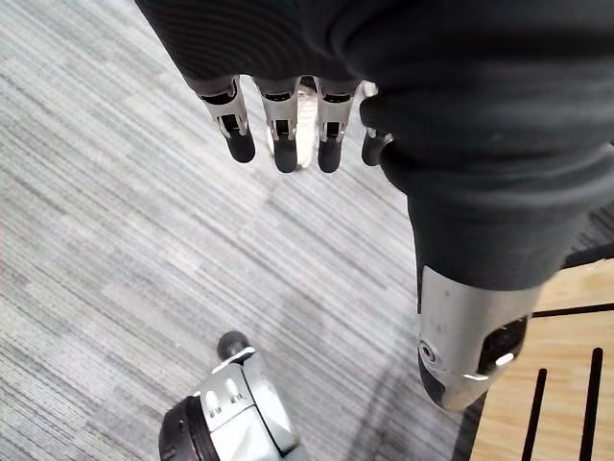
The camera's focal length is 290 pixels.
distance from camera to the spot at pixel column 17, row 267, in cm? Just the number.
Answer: 50.3
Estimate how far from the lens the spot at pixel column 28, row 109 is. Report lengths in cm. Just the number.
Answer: 59.0
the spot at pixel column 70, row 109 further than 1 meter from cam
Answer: Nope.
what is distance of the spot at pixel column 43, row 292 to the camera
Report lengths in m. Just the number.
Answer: 0.504
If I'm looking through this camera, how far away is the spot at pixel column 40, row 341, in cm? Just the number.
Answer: 48.1
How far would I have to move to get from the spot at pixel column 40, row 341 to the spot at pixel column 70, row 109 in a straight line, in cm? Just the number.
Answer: 47.3
